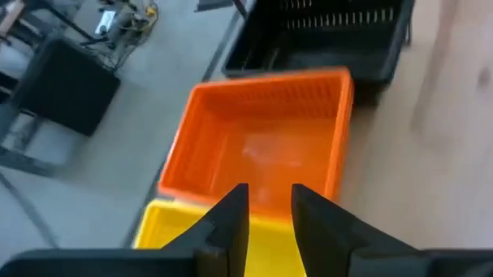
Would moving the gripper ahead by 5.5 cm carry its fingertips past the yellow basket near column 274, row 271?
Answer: No.
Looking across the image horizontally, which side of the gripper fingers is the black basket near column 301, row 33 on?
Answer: Right.
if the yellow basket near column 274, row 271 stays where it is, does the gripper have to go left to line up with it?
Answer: No.
